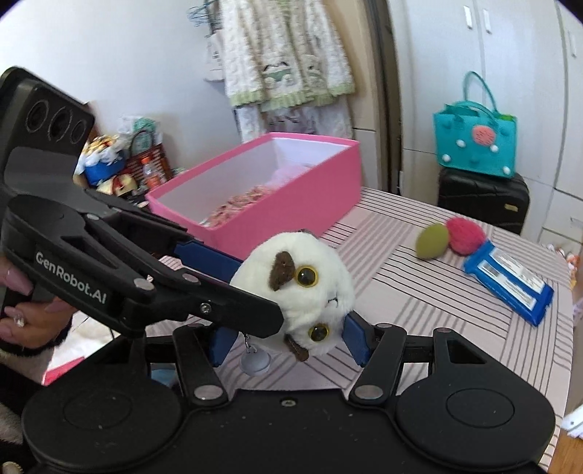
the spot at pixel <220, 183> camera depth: 0.469 m
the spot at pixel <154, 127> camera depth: 1.125 m
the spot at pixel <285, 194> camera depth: 0.310 m
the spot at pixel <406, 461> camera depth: 0.033 m
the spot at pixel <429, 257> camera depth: 0.315 m
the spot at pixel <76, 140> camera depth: 0.128 m
